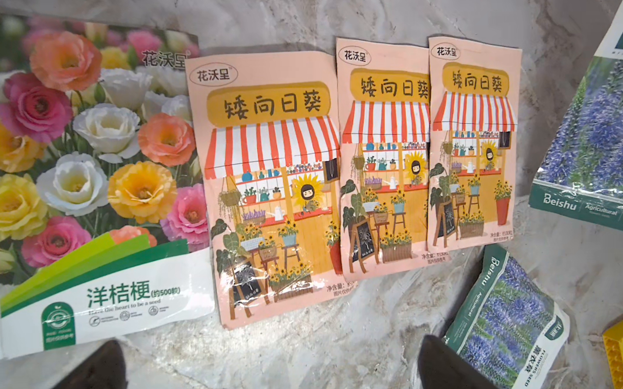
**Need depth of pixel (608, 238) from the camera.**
It's roughly 407 mm from the lens.

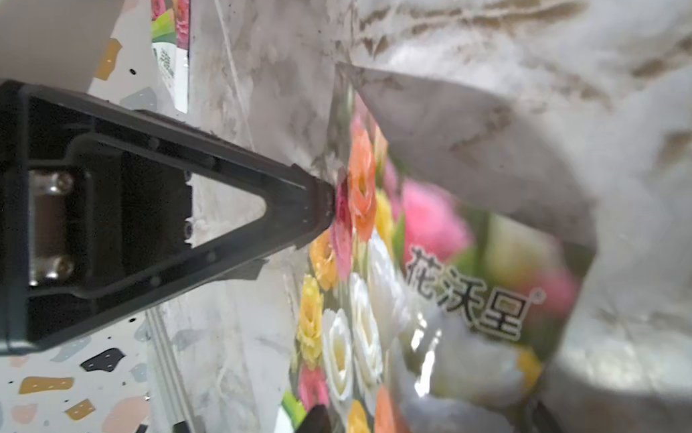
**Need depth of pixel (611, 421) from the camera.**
It's roughly 78 mm from the lens.

